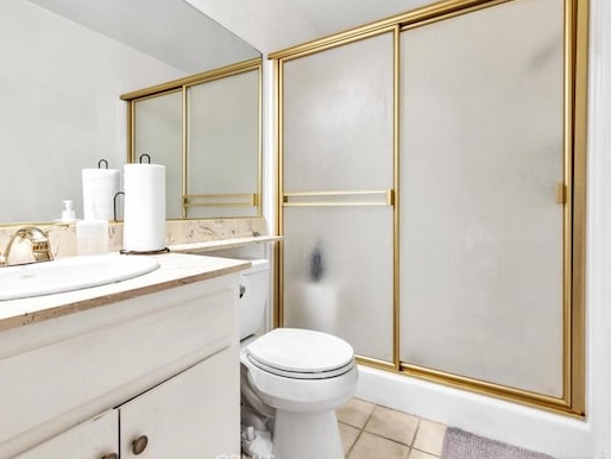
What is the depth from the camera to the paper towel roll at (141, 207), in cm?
107.0
